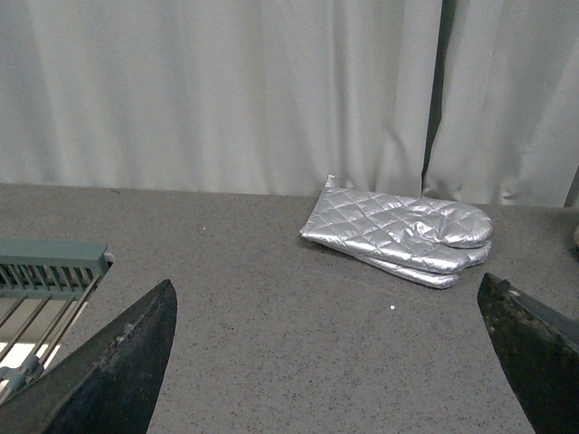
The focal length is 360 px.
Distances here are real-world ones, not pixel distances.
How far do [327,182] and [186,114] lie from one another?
0.846ft

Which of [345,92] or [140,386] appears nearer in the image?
[140,386]

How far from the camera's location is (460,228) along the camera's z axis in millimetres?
517

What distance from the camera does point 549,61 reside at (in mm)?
525

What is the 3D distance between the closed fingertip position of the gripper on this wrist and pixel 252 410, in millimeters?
280

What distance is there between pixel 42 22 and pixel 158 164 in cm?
25.6

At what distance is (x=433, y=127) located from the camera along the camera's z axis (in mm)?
578

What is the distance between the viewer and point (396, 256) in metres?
0.47

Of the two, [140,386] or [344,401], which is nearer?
[140,386]

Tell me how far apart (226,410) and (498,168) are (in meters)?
0.58

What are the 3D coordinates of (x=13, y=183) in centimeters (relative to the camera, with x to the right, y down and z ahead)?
(-51.2, -7.3, 66.3)

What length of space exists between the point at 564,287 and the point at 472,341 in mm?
192

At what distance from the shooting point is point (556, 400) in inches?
2.89

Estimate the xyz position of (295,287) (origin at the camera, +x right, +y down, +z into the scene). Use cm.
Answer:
(0.8, 8.4, 46.7)

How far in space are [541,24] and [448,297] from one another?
1.330 feet

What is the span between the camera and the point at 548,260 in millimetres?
533

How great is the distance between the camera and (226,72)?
0.55 meters

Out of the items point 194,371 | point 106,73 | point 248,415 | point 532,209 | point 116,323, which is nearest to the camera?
point 116,323

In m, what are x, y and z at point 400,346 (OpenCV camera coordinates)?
(0.122, 0.137, 0.395)

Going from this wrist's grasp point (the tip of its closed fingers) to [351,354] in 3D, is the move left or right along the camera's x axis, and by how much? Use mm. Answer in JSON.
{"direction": "right", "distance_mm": 56}

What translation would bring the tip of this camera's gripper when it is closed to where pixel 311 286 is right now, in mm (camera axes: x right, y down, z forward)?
(19, 64, 367)

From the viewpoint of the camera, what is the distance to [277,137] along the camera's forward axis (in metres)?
0.60

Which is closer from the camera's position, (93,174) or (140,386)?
(140,386)

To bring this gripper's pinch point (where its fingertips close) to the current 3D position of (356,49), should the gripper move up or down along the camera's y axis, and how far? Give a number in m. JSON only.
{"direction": "up", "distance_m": 0.269}

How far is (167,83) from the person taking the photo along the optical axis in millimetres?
561

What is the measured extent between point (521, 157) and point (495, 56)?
7.25 inches

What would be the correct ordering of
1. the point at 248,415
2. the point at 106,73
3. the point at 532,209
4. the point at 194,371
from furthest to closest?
the point at 532,209 > the point at 106,73 > the point at 194,371 > the point at 248,415
